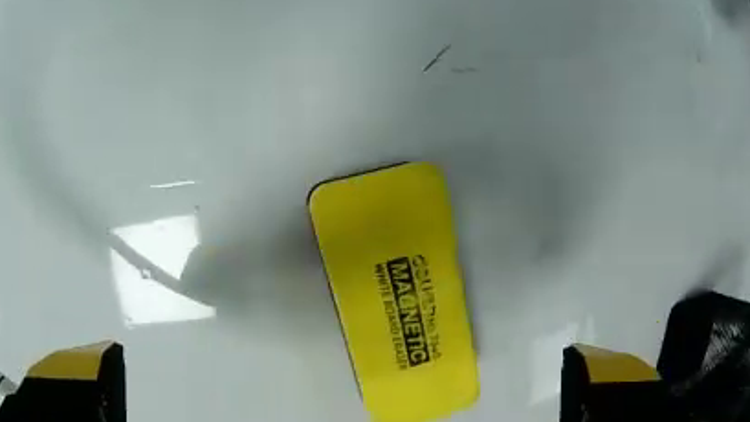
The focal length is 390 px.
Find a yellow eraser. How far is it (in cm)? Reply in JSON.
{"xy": [384, 232], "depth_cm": 13.6}
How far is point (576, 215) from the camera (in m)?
0.172
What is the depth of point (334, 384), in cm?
16.1
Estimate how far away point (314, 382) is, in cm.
16.0
